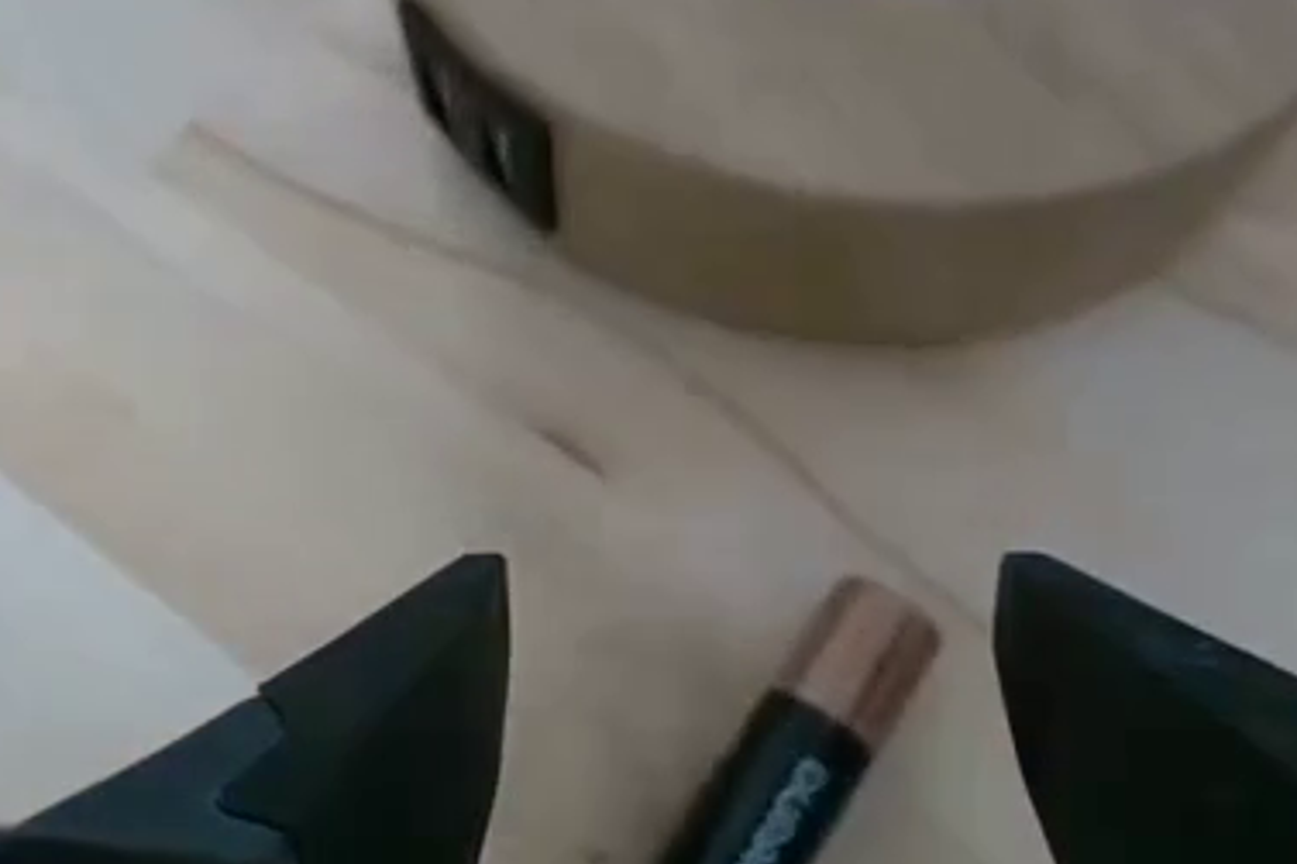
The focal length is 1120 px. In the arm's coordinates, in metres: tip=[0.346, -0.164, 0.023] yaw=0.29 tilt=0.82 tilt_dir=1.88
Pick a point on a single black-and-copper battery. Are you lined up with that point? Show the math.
Single black-and-copper battery: pixel (775, 800)
Going straight down, the gripper lands at: (738, 664)
Offset right in the picture ≈ 0.002 m
Offset up in the picture ≈ -0.016 m
Picture right, in the arm's axes = (cos(yaw), sin(yaw)) = (cos(0.29), sin(0.29)) = (0.958, 0.286)
Picture up, in the arm's axes = (-sin(yaw), cos(yaw)) = (-0.286, 0.958)
Move = offset right · picture right + offset up · picture up = 0.002 · (0.958, 0.286) + (-0.016) · (-0.286, 0.958) = (0.006, -0.015) m
New position = tip + move = (0.346, -0.164) + (0.006, -0.015) = (0.352, -0.179) m
Distance to move = √(0.006² + (-0.015)²) = 0.016 m
Lined up (within 0.02 m)? 0.016 < 0.02, so yes
